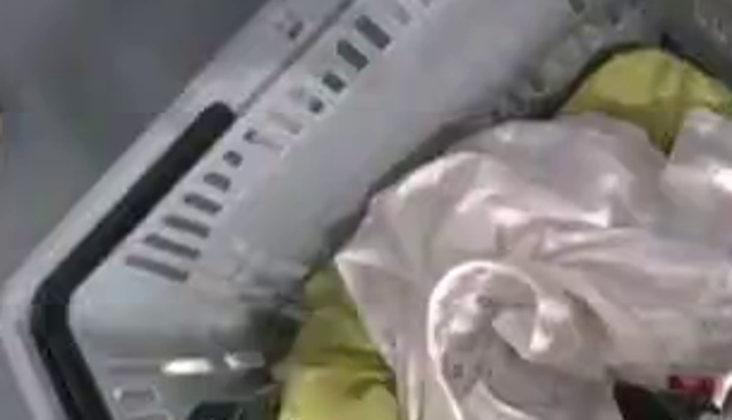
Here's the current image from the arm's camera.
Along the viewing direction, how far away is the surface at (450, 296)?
374 millimeters
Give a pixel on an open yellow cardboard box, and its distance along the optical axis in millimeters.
I don't see the open yellow cardboard box anywhere in the frame.
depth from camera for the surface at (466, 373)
383 millimeters
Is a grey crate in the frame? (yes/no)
Yes
